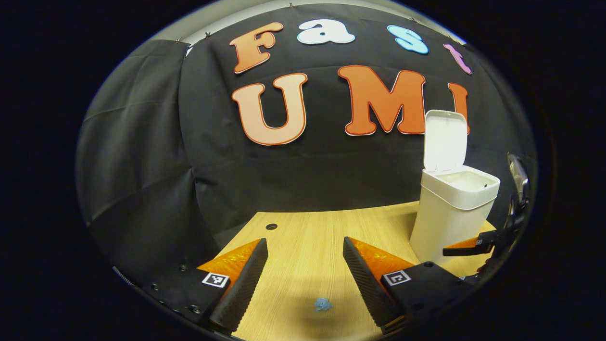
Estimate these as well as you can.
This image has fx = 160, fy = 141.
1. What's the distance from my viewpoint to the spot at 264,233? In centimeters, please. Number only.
54
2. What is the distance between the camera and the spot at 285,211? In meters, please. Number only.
0.70
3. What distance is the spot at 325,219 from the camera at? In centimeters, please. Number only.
61
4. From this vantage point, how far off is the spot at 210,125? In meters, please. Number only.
0.56
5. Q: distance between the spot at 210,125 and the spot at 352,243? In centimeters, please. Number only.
69
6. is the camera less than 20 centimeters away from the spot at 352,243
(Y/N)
Y
